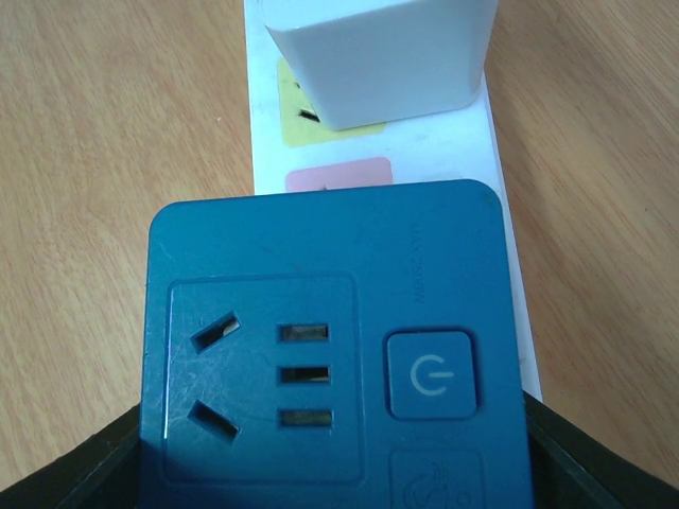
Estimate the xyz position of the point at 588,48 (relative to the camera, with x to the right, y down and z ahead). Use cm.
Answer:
(9.3, -7.5, 15.2)

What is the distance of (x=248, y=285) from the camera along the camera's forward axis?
0.070 m

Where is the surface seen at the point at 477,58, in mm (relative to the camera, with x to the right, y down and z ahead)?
(34, -46, 99)

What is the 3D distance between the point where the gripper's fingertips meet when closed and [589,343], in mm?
93

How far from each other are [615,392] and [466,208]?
4.20 inches

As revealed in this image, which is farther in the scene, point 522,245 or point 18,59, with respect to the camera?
point 18,59

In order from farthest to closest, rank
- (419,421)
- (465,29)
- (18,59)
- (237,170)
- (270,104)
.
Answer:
(18,59) > (237,170) > (270,104) > (465,29) > (419,421)

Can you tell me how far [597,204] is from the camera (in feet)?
0.469

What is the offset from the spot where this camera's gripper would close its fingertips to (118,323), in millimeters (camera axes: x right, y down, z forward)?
(-91, -4, 76)

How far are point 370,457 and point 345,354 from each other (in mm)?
16

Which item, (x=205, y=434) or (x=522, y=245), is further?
(x=522, y=245)

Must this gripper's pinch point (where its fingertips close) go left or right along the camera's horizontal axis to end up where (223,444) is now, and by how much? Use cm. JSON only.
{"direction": "left", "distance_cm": 1.8}

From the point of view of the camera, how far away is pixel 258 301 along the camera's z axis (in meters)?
0.070

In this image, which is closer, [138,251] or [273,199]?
[273,199]

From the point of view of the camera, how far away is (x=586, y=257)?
0.141 m

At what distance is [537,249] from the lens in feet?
0.474

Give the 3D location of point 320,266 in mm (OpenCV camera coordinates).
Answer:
(-3, 3, 70)

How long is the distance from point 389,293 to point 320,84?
0.192 feet

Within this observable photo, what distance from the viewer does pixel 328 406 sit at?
65 millimetres

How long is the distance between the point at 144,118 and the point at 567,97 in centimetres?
17.3

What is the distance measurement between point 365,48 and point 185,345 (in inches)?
2.72

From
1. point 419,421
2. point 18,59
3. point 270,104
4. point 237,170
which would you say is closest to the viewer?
point 419,421

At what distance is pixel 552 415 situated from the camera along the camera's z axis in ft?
0.232

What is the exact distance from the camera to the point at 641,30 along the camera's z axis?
149mm

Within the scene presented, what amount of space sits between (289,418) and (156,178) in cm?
14.5

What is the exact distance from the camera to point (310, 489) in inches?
2.47

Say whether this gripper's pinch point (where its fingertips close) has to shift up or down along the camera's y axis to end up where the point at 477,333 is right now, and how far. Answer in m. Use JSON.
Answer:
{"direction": "up", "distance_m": 0.021}
